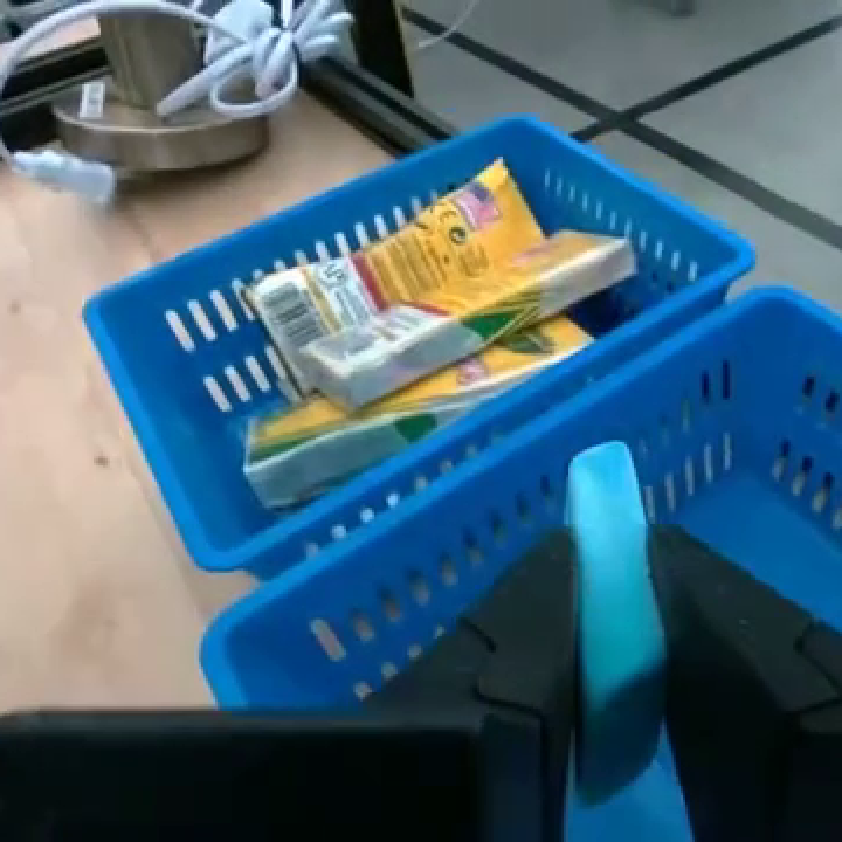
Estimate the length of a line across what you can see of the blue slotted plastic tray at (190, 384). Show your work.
Real size ≈ 14.9 cm
Edge pixels: (143, 453), (682, 203)
Size in the image = √((682 − 143)² + (453 − 203)²) = 594 px
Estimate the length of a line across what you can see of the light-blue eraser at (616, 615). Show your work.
Real size ≈ 4.8 cm
Edge pixels: (610, 443), (622, 784)
Size in the image = √((622 − 610)² + (784 − 443)²) = 341 px
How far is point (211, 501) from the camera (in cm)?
17.5
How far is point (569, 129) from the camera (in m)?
2.074
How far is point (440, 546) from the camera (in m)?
0.156
